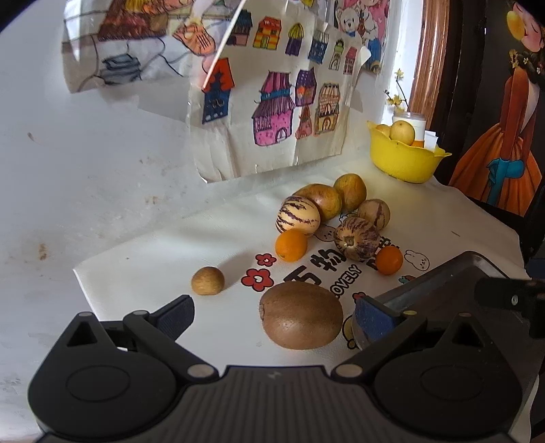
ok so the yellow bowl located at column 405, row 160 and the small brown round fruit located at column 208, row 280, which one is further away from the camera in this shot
The yellow bowl
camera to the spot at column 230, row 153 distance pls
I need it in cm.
30.6 cm
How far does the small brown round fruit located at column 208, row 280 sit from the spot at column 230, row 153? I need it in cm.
17.3 cm
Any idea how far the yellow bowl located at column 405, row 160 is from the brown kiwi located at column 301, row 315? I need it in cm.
46.0 cm
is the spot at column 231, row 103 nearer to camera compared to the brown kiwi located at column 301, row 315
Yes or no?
No
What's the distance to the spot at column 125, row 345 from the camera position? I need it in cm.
7.9 cm
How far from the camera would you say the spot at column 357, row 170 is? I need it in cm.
53.2 cm
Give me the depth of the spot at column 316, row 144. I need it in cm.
44.5 cm
